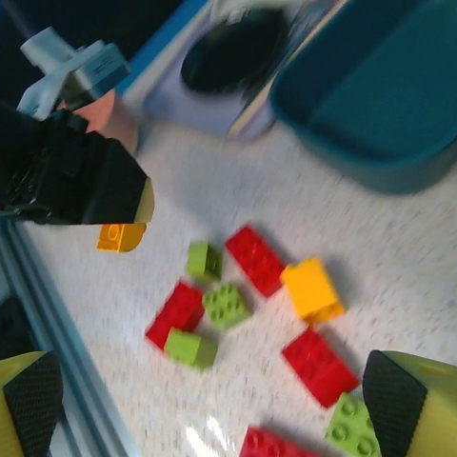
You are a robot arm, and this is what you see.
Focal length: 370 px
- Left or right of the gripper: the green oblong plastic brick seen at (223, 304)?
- Right
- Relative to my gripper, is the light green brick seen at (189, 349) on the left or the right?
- Left
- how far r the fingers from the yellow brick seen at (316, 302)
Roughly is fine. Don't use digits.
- Seven inches
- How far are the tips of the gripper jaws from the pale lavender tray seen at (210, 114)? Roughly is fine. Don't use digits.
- Sixteen inches
